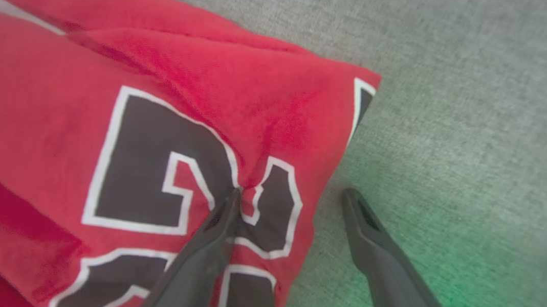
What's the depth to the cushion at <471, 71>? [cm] 8.2
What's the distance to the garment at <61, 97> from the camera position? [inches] 3.2
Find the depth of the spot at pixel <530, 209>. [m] 0.076
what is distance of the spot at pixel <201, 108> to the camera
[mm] 92
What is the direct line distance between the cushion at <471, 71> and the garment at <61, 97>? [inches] 5.4
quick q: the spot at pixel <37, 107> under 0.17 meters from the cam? yep
